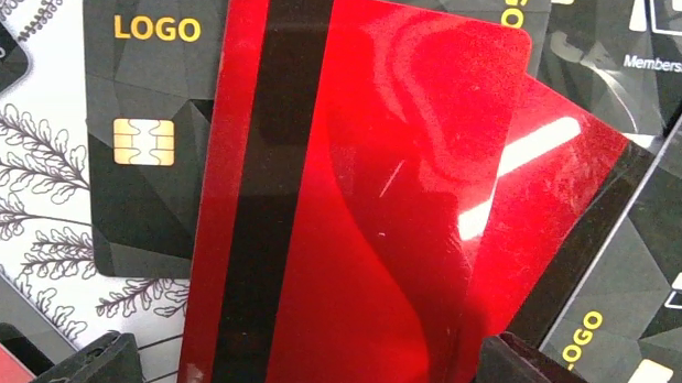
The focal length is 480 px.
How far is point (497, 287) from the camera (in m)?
0.096
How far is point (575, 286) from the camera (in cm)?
9.8
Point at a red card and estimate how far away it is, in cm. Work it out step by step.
Location: (370, 86)
Endpoints: (202, 191), (469, 233)
Size in the image = sqrt((469 - 202)**2 + (233 - 191)**2) = 270 px
Real size ~ 5.2 cm
Distance = focal length * real size / size in the image = 480 * 5.2 / 270 = 9.2 cm
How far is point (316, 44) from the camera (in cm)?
8.4
